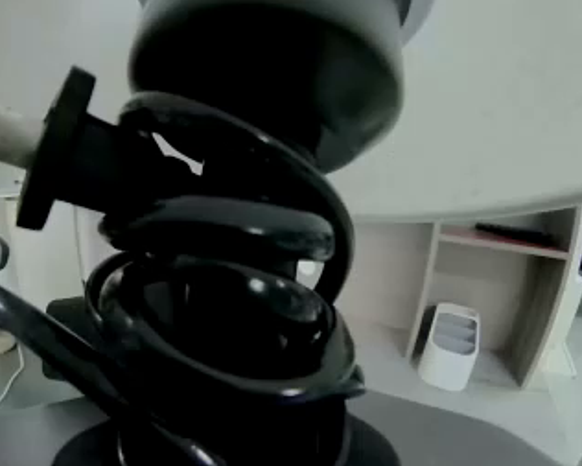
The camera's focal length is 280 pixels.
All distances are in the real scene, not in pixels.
straight-line distance the point at <465, 385> to the point at <404, 271>	28.9 centimeters
the point at <400, 354> depth value	60.5 centimeters
sensor-to-point at <32, 299> distance	83.9 centimeters
the point at <453, 317> or the point at <72, 280> farther away	the point at <72, 280>
camera depth of the point at <465, 385>	49.2 centimeters
the point at <404, 271> compared to the point at <446, 406>, nearer	the point at <446, 406>
the point at <32, 299> distance from the point at <446, 406>	140.1 centimeters
dist the point at <72, 280> to the point at <453, 317>	135.2 centimeters
